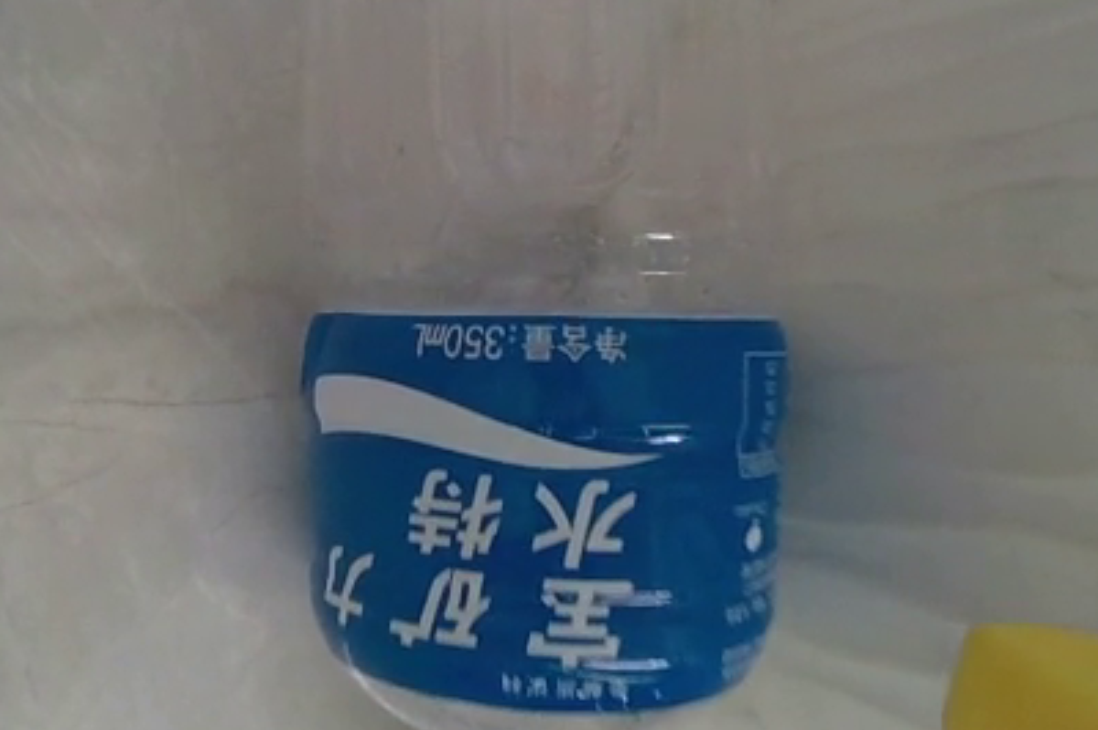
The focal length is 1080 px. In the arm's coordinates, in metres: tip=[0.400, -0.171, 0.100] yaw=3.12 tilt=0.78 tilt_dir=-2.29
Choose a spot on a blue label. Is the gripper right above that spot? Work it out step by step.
Blue label: pixel (544, 489)
Spot straight below the gripper: (115, 565)
Error right in the picture ≈ 0.035 m
Error up in the picture ≈ 0.014 m
Picture right, in the arm's axes = (cos(yaw), sin(yaw)) = (cos(3.12), sin(3.12)) = (-1.000, 0.022)
Picture up, in the arm's axes = (-sin(yaw), cos(yaw)) = (-0.022, -1.000)
Move = error right * picture right + error up * picture up = 0.035 * (-1.000, 0.022) + 0.014 * (-0.022, -1.000) = (-0.035, -0.013) m
New position = tip + move = (0.400, -0.171) + (-0.035, -0.013) = (0.365, -0.184) m
Length of the move = sqrt((-0.035)^2 + (-0.013)^2) = 0.037 m
Lined up (within 0.02 m)? 0.037 >= 0.02, so no
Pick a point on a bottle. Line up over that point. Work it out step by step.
Bottle: pixel (544, 396)
Spot straight below the gripper: (115, 565)
Error right in the picture ≈ 0.034 m
Error up in the picture ≈ 0.025 m
Picture right, in the arm's axes = (cos(yaw), sin(yaw)) = (cos(3.12), sin(3.12)) = (-1.000, 0.022)
Picture up, in the arm's axes = (-sin(yaw), cos(yaw)) = (-0.022, -1.000)
Move = error right * picture right + error up * picture up = 0.034 * (-1.000, 0.022) + 0.025 * (-0.022, -1.000) = (-0.035, -0.024) m
New position = tip + move = (0.400, -0.171) + (-0.035, -0.024) = (0.365, -0.195) m
Length of the move = sqrt((-0.035)^2 + (-0.024)^2) = 0.042 m
Lined up to begin with (within 0.02 m)? 0.042 >= 0.02, so no
